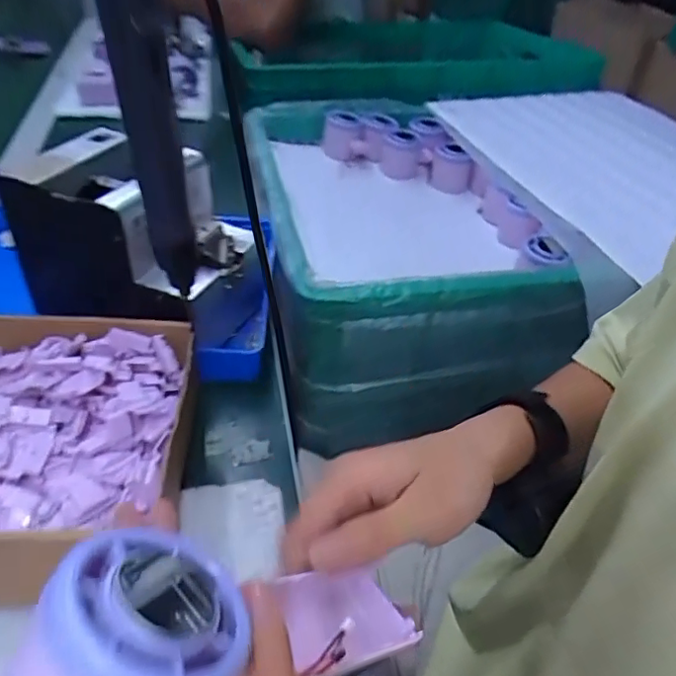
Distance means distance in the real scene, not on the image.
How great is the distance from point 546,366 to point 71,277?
0.485 metres

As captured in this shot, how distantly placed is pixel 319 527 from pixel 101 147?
399mm

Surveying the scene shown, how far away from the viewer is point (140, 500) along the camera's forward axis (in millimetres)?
376

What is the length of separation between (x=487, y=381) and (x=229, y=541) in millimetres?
353

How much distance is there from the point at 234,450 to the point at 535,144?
0.784 metres

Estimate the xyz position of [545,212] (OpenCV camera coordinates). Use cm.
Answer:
(23.9, -14.5, 66.8)

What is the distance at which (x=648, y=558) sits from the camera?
0.252 metres

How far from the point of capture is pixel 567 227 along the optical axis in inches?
25.10

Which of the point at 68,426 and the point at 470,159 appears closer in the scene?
the point at 68,426

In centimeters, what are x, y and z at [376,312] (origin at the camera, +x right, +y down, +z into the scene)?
(3.6, -2.4, 54.6)

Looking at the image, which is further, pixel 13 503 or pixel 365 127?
pixel 365 127

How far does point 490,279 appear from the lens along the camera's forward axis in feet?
1.856

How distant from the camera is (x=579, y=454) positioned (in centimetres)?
36.4

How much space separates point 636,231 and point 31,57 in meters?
1.106

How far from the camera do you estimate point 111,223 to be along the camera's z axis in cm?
43.6

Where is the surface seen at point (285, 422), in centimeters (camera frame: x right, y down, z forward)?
(-4.4, 7.0, 48.0)

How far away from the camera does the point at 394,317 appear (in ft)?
1.826

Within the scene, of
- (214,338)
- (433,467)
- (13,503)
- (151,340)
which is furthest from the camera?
(214,338)

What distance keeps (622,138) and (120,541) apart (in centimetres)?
110.1

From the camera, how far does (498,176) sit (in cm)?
70.0

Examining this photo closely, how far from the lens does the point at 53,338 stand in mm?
442

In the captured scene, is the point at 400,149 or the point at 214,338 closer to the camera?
the point at 214,338

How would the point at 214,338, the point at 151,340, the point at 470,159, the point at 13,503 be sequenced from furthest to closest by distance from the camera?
the point at 470,159 > the point at 214,338 > the point at 151,340 > the point at 13,503
